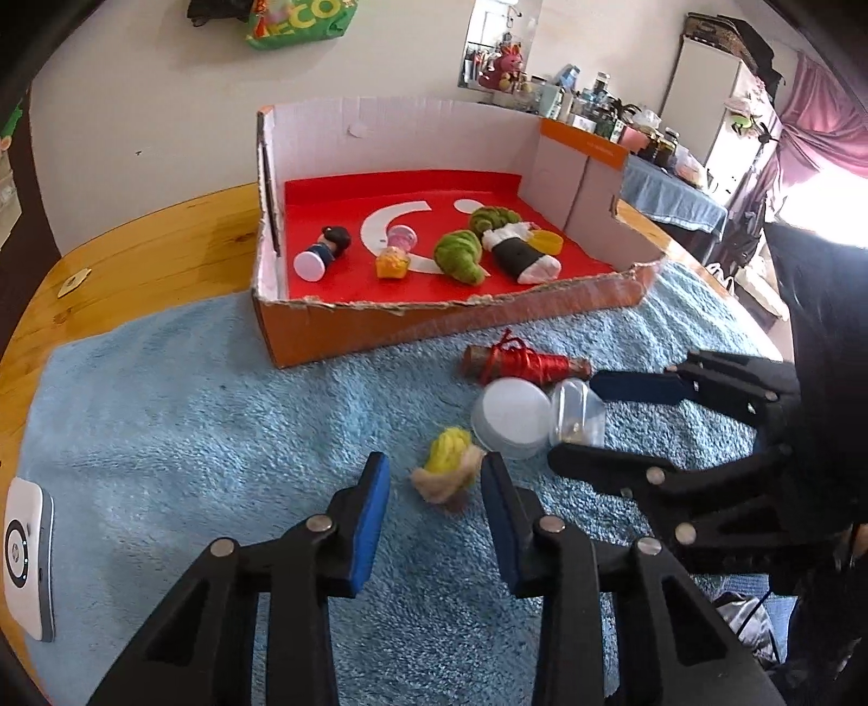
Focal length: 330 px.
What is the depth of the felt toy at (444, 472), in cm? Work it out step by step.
True size ≈ 3.3 cm
Edge pixels: (432, 503), (463, 429)
Size in the image = √((463 − 432)² + (503 − 429)²) = 80 px
Depth = focal length × true size ÷ size in the image = 330 × 3.3 ÷ 80 = 13.6 cm
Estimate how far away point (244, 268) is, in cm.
21.6
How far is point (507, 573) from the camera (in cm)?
7.1
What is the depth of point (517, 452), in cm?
14.4
